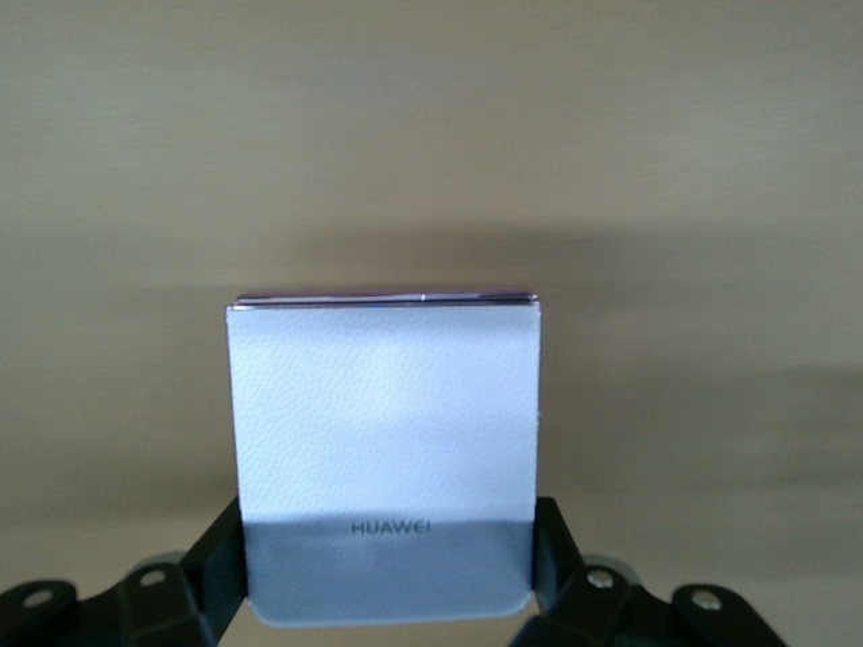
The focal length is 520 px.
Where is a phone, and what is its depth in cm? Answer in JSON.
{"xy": [387, 407], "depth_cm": 12.4}
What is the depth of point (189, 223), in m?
0.182
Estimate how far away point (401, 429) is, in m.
0.125
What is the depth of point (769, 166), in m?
0.193
